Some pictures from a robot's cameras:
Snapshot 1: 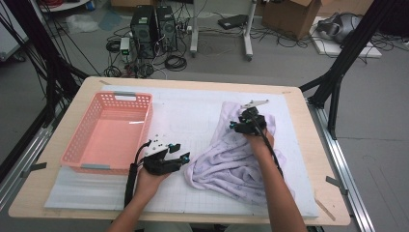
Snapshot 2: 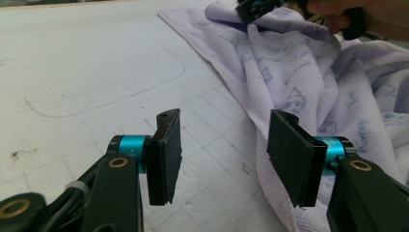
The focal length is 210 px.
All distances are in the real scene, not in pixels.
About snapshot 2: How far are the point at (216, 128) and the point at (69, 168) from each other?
10.5 centimetres
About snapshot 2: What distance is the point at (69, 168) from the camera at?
12.6 centimetres
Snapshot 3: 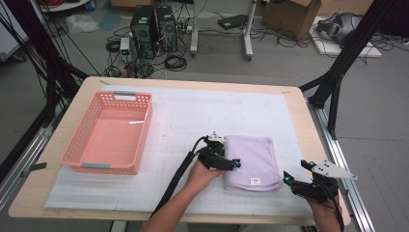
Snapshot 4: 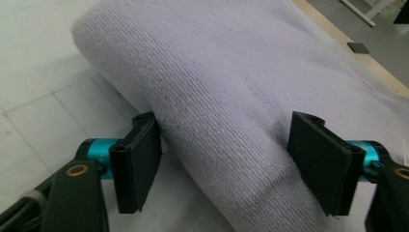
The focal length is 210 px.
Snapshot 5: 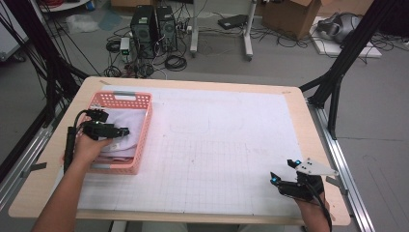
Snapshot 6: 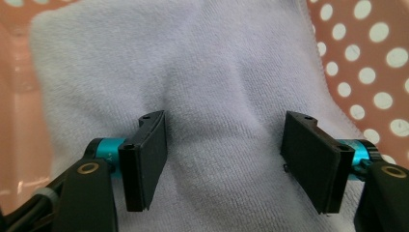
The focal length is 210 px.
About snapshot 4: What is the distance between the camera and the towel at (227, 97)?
8.4 centimetres
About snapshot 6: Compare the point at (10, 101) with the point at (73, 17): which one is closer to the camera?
The point at (73, 17)
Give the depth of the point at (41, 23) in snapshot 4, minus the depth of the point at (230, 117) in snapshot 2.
-6.3 centimetres
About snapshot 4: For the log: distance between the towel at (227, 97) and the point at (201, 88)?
1.1 centimetres
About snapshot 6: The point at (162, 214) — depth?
9.7 centimetres
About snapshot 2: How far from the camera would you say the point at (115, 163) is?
6.8 centimetres
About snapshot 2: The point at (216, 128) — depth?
17.2 centimetres
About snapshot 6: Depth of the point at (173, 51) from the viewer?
12.6 centimetres
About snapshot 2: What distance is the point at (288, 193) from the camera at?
8.0 centimetres
